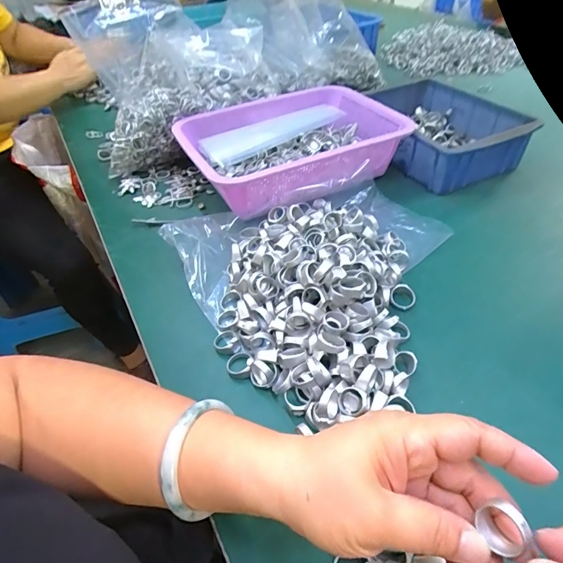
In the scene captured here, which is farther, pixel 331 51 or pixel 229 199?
pixel 331 51

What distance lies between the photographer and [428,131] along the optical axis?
0.64 m

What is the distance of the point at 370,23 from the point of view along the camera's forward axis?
94.0 cm

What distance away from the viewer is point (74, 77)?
2.908ft

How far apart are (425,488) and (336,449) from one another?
0.175ft

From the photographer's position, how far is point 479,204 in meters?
0.53

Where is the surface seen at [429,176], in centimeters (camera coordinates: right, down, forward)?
(20.9, -14.8, 54.6)

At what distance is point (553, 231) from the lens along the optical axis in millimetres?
483

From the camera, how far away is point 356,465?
0.611ft

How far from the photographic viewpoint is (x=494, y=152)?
53.2cm

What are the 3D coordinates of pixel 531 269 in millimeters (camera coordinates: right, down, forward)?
(286, -14, 444)

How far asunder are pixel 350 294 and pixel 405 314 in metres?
0.08

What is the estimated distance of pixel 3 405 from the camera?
0.767 feet

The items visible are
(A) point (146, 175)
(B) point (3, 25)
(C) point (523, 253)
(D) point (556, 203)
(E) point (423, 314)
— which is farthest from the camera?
(B) point (3, 25)

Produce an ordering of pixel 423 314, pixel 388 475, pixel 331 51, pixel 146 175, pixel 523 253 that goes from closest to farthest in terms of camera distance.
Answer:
pixel 388 475 < pixel 423 314 < pixel 523 253 < pixel 146 175 < pixel 331 51

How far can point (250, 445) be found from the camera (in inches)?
8.45

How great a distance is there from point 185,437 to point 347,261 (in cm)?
23.4

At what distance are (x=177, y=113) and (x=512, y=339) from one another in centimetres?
54.3

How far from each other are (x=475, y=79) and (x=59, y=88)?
92.6 cm

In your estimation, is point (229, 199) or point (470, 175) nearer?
point (229, 199)

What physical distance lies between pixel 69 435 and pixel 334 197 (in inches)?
17.27

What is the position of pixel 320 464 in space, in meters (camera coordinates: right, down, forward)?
(0.020, 0.091, 0.193)

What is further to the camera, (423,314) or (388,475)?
(423,314)
